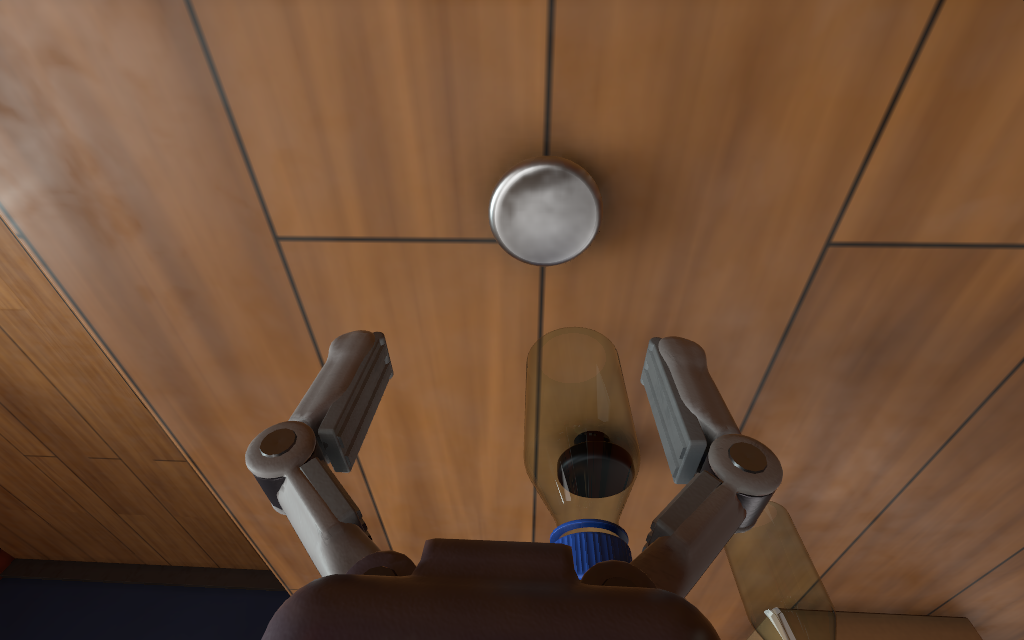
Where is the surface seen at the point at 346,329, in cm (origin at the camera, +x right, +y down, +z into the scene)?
(-10.0, 0.6, 26.1)

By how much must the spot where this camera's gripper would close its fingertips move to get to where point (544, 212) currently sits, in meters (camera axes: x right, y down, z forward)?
(0.013, -0.057, 0.072)

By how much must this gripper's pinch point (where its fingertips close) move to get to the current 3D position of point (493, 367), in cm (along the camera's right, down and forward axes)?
(-1.3, 2.1, 15.4)

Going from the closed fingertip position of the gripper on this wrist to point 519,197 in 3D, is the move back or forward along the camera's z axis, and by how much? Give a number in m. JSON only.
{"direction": "forward", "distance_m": 0.069}

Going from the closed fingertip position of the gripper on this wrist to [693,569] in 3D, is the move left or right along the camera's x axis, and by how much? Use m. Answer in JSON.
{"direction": "right", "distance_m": 0.029}

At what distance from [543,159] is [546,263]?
48 millimetres

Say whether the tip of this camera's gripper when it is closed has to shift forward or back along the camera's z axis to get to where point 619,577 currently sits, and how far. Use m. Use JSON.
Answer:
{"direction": "back", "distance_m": 0.055}

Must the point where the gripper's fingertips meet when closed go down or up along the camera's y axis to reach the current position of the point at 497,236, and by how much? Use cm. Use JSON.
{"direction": "up", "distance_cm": 4.8}

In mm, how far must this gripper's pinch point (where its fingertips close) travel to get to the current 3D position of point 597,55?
129

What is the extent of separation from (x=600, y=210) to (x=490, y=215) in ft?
0.161

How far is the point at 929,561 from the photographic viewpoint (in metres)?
0.392

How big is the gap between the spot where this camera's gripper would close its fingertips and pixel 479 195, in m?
0.113

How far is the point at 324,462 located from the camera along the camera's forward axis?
0.086 m

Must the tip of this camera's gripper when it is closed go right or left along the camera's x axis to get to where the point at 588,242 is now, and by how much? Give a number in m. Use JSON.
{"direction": "right", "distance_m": 0.034}

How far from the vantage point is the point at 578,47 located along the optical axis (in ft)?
0.556

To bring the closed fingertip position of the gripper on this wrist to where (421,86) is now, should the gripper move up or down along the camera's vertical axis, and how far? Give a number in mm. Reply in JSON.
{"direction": "up", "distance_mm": 107}

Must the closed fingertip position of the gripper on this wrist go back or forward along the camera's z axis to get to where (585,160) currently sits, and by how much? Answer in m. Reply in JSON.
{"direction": "forward", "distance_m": 0.075}

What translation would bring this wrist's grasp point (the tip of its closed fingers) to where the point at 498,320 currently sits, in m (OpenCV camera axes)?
(-0.009, -0.009, 0.132)

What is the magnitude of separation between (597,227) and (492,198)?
0.049 meters

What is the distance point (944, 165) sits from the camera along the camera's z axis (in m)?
0.189
